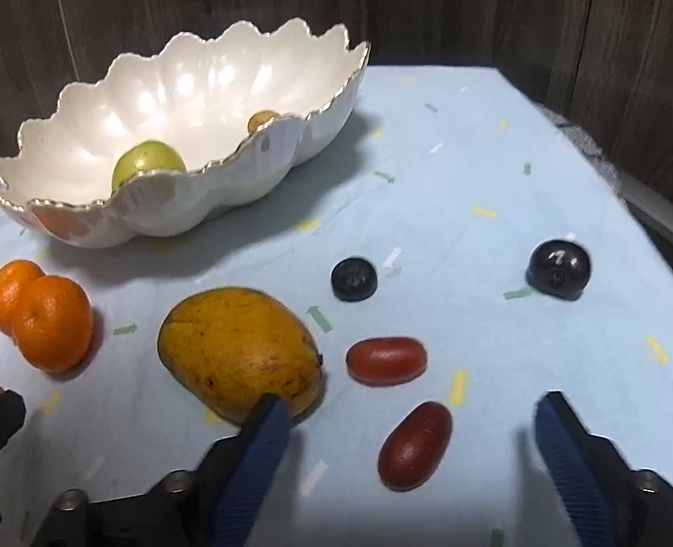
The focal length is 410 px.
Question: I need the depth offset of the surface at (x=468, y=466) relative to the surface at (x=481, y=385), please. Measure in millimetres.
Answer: -21

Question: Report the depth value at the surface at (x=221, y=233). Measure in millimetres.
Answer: 231

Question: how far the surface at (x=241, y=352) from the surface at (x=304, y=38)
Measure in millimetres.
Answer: 295

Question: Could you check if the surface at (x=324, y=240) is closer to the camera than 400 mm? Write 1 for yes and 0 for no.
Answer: 1

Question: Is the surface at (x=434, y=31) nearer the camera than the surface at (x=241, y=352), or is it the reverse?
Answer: surface at (x=241, y=352)

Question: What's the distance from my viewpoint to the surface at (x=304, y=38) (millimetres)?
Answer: 319

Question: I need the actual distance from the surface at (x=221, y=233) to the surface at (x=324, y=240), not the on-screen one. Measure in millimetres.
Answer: 62

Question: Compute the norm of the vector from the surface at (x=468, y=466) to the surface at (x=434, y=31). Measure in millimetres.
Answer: 519

